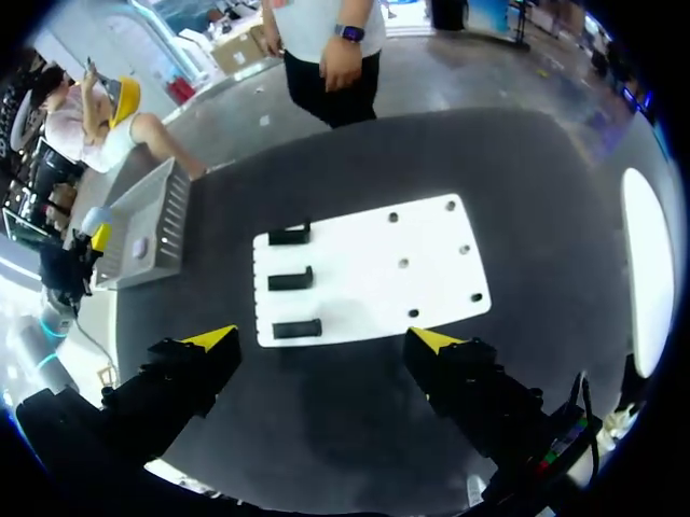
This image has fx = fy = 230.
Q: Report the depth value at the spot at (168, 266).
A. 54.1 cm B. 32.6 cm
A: B. 32.6 cm
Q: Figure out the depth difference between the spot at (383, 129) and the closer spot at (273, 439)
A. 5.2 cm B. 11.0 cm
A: B. 11.0 cm
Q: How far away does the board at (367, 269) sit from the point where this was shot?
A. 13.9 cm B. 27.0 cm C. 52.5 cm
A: B. 27.0 cm
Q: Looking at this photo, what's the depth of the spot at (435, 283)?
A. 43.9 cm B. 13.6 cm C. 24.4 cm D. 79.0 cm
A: C. 24.4 cm
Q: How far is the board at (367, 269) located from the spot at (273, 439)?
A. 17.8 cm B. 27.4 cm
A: B. 27.4 cm
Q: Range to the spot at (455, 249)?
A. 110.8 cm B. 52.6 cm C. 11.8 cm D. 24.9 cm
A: D. 24.9 cm
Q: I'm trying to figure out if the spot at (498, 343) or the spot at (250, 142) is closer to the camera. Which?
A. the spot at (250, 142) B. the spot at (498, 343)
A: B. the spot at (498, 343)
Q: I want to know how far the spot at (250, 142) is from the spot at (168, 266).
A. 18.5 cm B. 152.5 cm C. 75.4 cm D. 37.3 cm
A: B. 152.5 cm
